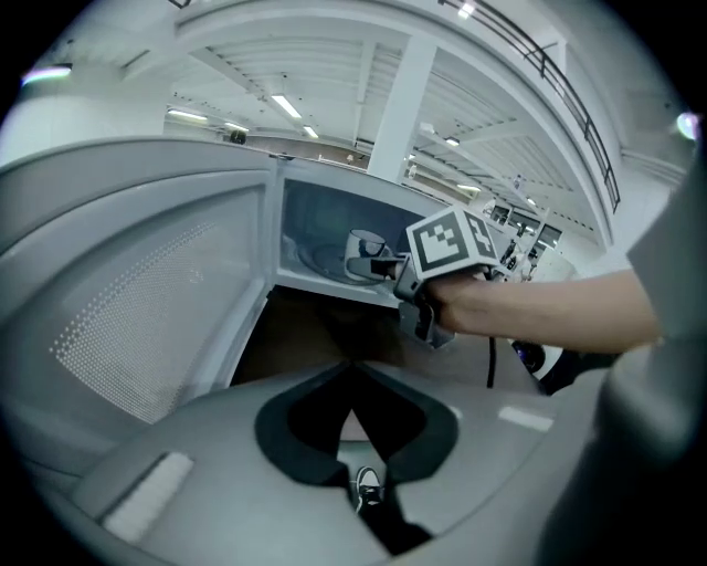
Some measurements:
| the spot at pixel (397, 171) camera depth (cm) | 105.0 |
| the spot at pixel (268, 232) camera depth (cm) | 24.4 |
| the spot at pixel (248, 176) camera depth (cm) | 13.5 |
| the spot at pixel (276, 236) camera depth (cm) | 26.4 |
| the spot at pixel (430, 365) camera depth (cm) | 27.2 |
